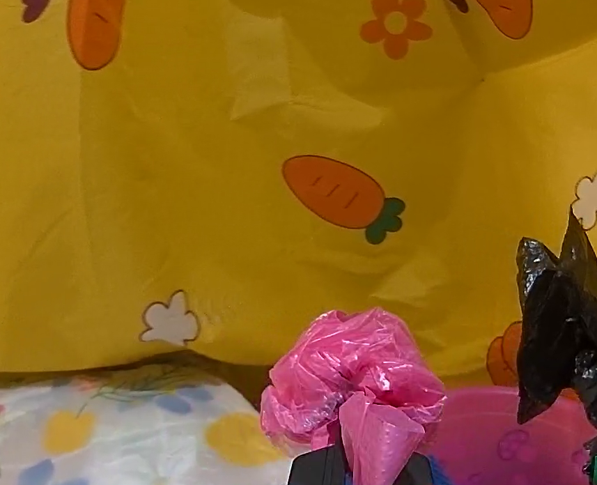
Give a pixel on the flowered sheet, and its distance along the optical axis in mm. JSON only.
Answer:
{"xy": [122, 442], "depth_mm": 342}

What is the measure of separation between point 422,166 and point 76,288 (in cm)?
42.6

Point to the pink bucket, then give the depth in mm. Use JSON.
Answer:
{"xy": [513, 435], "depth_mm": 358}

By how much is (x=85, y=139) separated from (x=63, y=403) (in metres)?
0.27

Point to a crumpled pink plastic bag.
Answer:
[352, 386]

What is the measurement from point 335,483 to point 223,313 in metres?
0.37

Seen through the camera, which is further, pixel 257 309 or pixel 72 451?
pixel 257 309

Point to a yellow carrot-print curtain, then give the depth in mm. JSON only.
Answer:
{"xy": [297, 79], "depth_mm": 468}

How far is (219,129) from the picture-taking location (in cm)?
45.8

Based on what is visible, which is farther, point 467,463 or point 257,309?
point 257,309

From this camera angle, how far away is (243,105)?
466mm

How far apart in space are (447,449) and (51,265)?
41.9 centimetres

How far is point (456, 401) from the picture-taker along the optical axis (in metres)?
0.37

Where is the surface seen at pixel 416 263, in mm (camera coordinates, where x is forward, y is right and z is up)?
(573, 163, -27)

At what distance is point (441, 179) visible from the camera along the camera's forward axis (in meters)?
0.54

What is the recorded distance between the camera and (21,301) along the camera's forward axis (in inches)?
13.66

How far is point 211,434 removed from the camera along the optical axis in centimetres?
36.6

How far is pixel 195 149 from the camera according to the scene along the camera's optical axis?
427 mm

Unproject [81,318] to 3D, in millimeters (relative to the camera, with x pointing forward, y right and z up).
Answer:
(367, -211, -63)

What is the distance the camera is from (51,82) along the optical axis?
0.922 ft

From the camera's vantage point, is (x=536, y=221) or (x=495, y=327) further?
(x=495, y=327)
